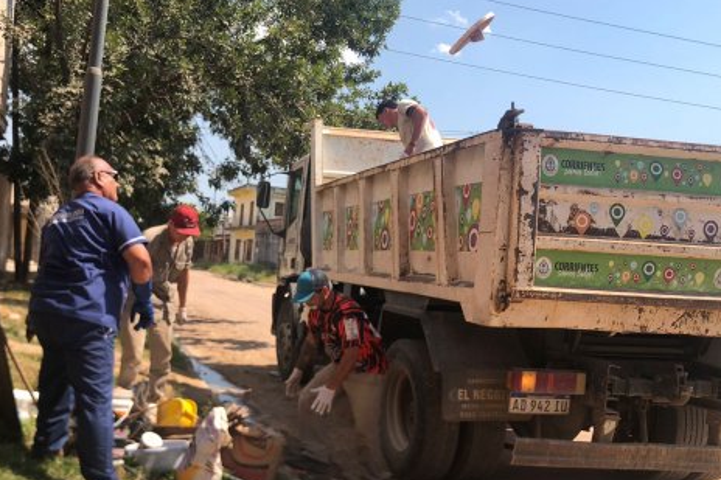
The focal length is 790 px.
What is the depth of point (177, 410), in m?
5.121
